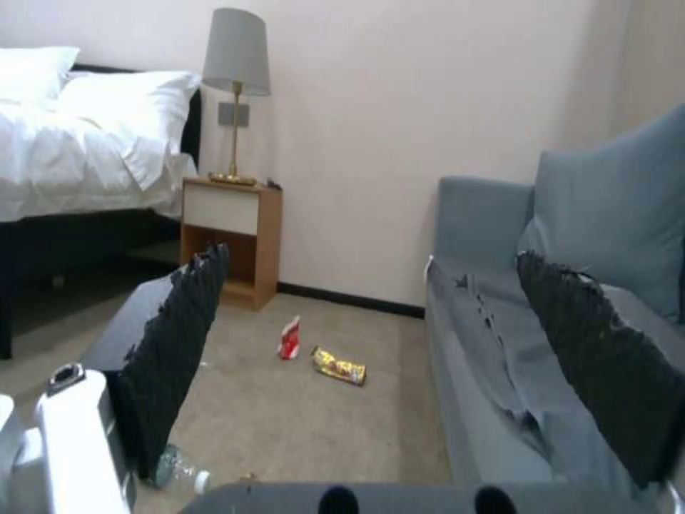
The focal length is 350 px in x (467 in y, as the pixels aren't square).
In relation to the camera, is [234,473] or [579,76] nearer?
[234,473]

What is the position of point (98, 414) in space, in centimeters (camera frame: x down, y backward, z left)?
(2.1, -6.2, 4.4)

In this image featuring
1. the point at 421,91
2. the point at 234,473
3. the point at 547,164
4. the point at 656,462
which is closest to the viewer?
the point at 656,462

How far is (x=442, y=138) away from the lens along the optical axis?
1.787 metres

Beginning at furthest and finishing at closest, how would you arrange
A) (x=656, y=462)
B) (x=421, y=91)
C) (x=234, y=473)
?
(x=421, y=91), (x=234, y=473), (x=656, y=462)

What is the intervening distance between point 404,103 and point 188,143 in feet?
3.884

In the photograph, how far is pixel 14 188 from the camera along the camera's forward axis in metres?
0.926

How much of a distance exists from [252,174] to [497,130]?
130.9 centimetres

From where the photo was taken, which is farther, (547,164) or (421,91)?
(421,91)

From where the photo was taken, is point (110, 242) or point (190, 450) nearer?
point (190, 450)

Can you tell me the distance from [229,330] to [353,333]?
544 millimetres

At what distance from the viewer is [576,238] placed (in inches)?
48.38

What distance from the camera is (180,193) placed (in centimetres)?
165.2

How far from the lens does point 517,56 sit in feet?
5.541

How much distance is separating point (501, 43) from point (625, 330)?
76.23 inches

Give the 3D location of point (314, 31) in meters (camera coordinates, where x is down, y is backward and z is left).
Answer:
(-0.902, -1.831, 0.154)

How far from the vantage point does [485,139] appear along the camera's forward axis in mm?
1751

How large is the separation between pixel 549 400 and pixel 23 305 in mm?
1833

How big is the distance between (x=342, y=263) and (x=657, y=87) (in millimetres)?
1471

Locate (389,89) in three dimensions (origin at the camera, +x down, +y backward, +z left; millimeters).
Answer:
(-659, -1805, -238)

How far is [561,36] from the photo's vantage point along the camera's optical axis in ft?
5.413

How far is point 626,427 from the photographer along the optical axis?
0.080m

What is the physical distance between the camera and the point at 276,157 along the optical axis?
6.351ft
